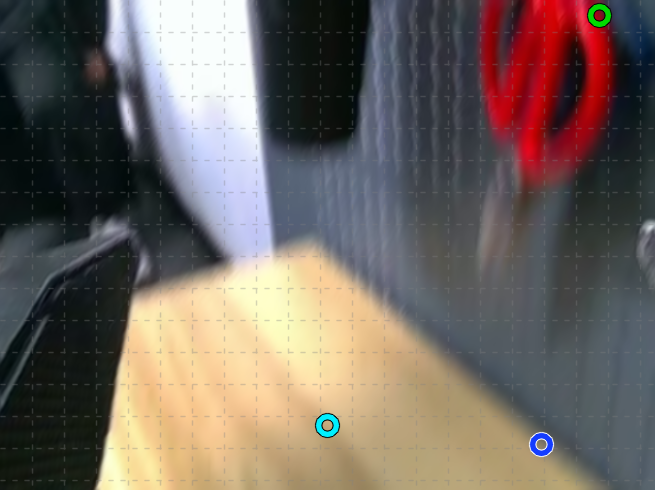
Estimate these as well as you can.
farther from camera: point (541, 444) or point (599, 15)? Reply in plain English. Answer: Between point (541, 444) and point (599, 15), the greater distance from the camera belongs to point (541, 444).
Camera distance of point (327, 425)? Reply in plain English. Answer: Point (327, 425) lies at roughly 49.7 centimeters from the camera.
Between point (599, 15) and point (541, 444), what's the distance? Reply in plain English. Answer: As the crow flies, point (599, 15) to point (541, 444) is 27.0 centimeters.
